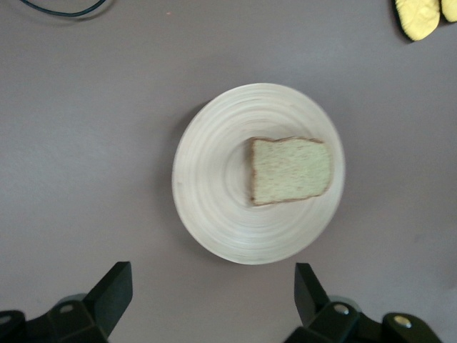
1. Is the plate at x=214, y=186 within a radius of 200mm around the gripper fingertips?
no
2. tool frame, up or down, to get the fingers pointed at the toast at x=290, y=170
up
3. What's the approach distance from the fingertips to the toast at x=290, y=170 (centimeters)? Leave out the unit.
32.0
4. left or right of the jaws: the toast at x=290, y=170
right
